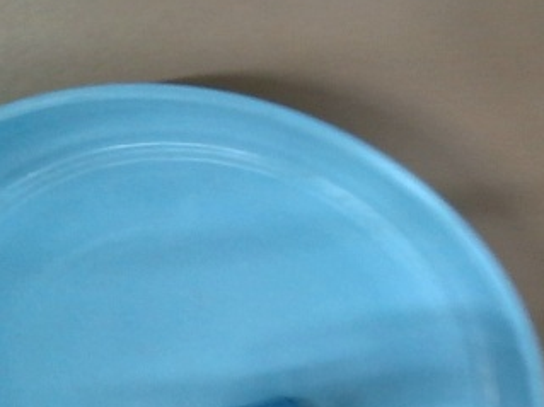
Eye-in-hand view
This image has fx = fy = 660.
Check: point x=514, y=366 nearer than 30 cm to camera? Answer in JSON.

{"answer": true}

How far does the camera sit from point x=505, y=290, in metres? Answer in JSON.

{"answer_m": 0.15}

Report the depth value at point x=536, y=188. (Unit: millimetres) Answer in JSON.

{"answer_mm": 170}

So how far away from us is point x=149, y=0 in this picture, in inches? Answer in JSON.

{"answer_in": 7}

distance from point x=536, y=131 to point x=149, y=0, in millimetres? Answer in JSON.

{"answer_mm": 103}

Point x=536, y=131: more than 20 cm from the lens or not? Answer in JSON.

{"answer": false}

